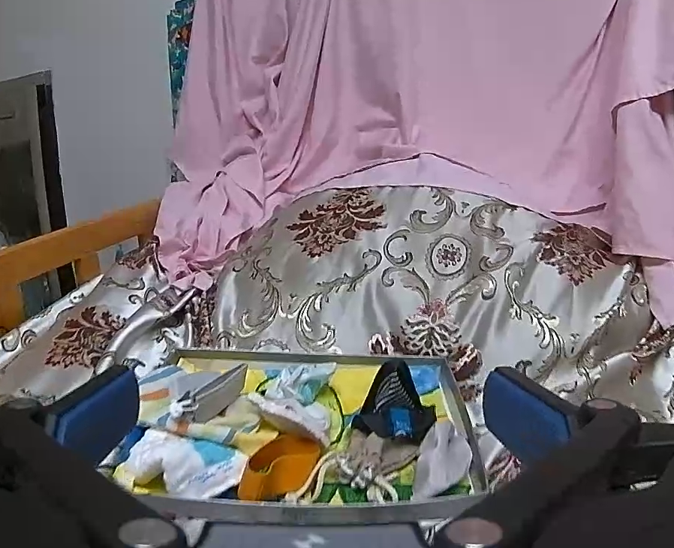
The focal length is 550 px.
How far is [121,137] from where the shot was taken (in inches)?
59.31

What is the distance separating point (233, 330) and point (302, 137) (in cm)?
58.4

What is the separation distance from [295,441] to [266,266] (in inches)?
14.11

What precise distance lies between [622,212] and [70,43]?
156.4 cm

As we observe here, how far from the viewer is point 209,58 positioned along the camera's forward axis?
125.5cm

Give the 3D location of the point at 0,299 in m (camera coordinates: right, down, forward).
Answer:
(-0.497, 0.045, 0.720)

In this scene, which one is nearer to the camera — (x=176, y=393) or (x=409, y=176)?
(x=176, y=393)

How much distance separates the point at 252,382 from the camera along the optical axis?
69.5 centimetres

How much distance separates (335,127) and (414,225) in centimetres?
46.0

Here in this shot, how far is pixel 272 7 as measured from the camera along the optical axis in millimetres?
1205

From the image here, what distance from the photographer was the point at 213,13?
1226mm

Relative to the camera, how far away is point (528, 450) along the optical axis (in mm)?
110

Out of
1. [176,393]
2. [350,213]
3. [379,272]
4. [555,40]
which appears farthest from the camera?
[555,40]

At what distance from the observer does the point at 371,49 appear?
1136 millimetres

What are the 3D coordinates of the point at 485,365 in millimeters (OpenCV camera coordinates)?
(192, 119, 699)

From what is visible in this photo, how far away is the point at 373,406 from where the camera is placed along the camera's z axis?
58.6cm

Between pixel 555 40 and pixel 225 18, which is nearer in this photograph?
pixel 555 40

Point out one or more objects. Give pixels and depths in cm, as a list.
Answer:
- shallow grey tray [305, 510]: 48.9 cm
- beige drawstring pouch [373, 459]: 53.5 cm
- dark blue-black sock [395, 403]: 57.7 cm
- white cloth [193, 459]: 49.8 cm
